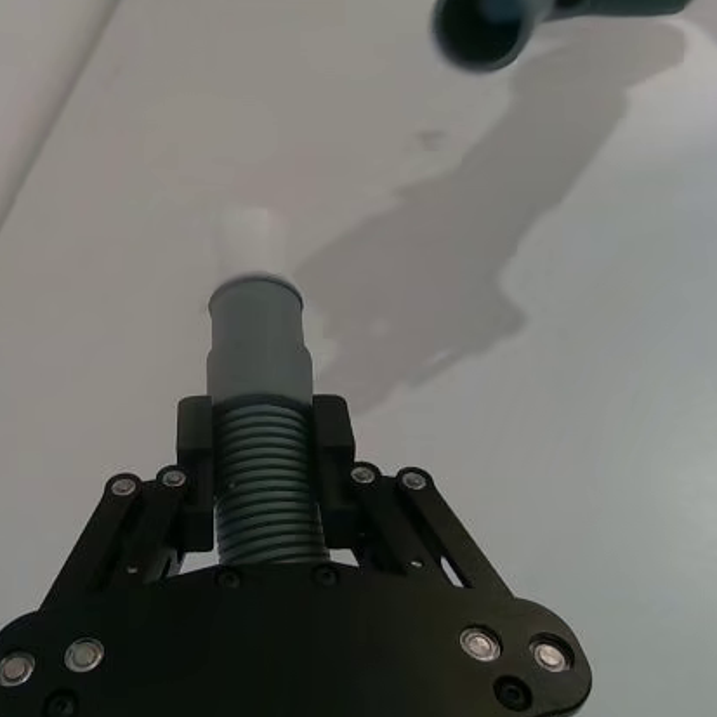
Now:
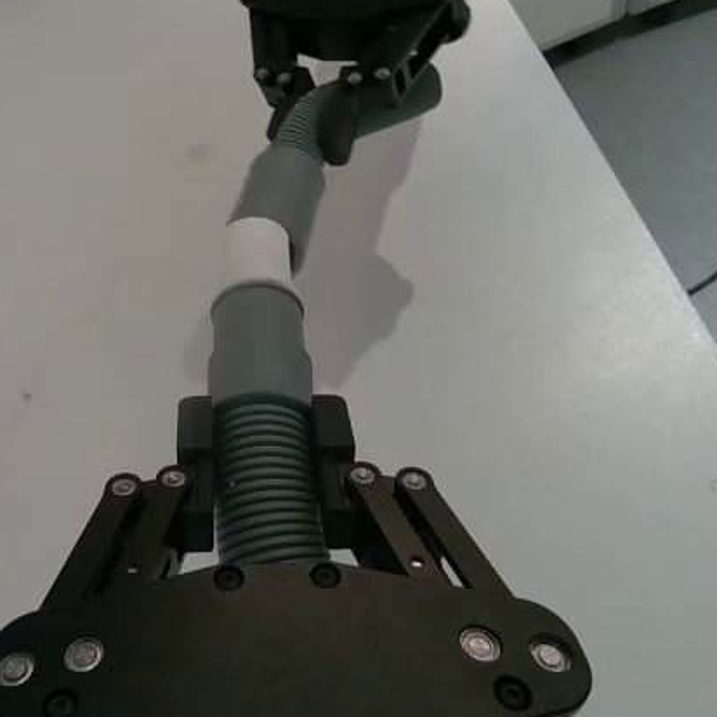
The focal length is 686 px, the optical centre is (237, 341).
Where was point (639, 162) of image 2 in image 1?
out of view
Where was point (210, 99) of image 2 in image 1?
[456, 100]
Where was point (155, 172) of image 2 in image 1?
[385, 153]
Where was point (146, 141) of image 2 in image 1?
[382, 124]
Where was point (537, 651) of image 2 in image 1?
on the gripper
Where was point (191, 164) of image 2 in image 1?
[423, 154]
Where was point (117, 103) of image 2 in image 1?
[361, 84]
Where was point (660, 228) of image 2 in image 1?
out of view
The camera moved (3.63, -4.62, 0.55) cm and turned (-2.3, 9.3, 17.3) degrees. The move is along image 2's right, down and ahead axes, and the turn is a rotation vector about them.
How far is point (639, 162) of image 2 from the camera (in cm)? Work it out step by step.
In image 1: out of view, so can't triangulate
Depth ~ 128.8 cm
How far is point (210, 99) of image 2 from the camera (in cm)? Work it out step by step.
In image 1: (456, 100)
Lens distortion: small
With the camera's turn undone = (456, 100) rotated by (2.3, -9.3, -17.3) degrees = (259, 39)
Parallax in y = 39 - 99 = -60 px
Pixels from centre = 39 - 341 = -302 px
Depth = (focal length * move down - pixels from centre * move ahead) / parallax = (686 * (-4.62) - (-302) * 0.55) / (-60) = (-3169.32 - (-166.1)) / (-60) = -3003.22 / (-60) = 50.1 cm
